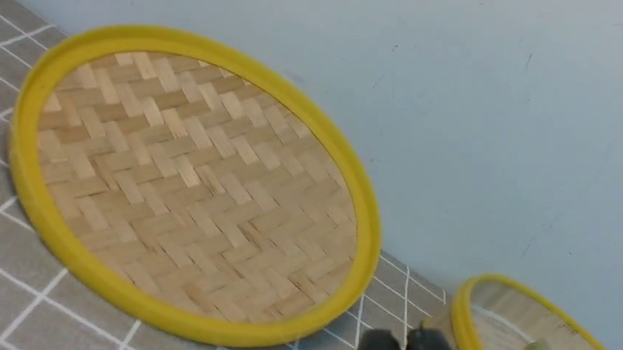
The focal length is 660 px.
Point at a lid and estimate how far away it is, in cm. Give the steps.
Location: (199, 191)
Opposite edges: (22, 85), (364, 290)
Size in pixels = √((364 - 22)² + (290 - 85)²) = 399 px
Physical size ≈ 24.6 cm
Distance from the camera = focal length · physical size / size in pixels = 660 · 24.6 / 399 = 40.7 cm
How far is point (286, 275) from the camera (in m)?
0.441
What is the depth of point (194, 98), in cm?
47.0
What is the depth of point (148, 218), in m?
0.400
